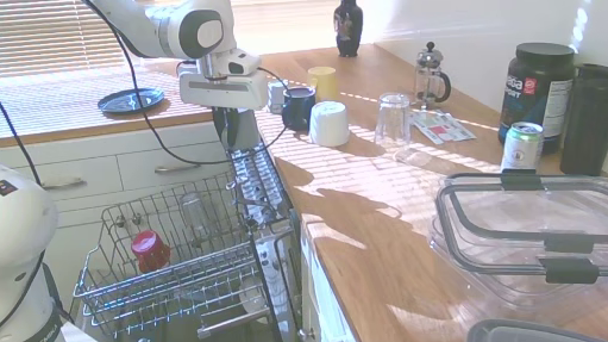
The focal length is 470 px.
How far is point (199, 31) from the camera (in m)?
0.818
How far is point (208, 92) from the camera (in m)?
0.979
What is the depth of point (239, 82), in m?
0.940
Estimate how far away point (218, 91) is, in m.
0.968
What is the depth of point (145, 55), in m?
0.884
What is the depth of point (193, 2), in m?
0.837
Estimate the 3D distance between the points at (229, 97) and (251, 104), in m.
0.052
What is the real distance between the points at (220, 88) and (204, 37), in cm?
15.6
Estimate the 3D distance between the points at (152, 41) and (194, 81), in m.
0.168
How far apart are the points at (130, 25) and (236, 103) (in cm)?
25.5
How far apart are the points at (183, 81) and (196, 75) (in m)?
0.039
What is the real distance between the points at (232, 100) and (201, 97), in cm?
7.5
